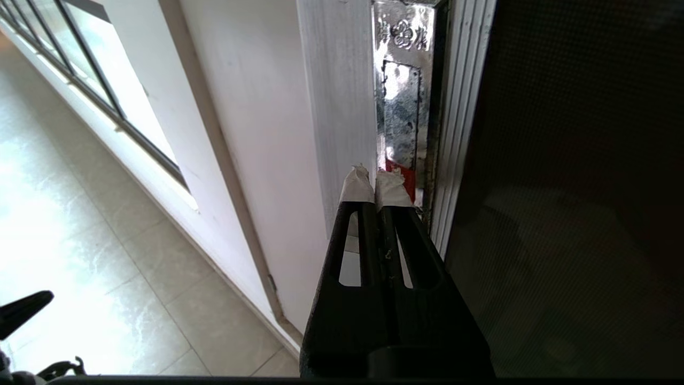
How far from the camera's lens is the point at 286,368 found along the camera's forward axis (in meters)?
1.38

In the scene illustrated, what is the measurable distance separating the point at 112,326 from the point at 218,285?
503mm

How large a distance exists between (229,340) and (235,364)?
11.1 centimetres

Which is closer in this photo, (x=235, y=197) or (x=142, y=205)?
(x=235, y=197)

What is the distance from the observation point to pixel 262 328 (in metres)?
1.52

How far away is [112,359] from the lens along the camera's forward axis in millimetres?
1481

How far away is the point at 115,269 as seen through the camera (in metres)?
1.83

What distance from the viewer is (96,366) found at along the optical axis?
1.47 metres

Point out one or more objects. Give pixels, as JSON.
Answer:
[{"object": "small red latch", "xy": [410, 184]}]

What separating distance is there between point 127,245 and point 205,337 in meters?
0.82

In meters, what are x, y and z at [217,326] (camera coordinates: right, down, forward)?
(-0.565, 0.597, 1.542)

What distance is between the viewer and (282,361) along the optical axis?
1.41 m

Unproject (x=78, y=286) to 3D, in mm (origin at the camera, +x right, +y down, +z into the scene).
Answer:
(-1380, 482, 1774)

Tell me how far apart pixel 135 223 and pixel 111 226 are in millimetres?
148

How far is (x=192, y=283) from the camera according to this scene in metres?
1.72

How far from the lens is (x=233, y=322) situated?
1.55 meters
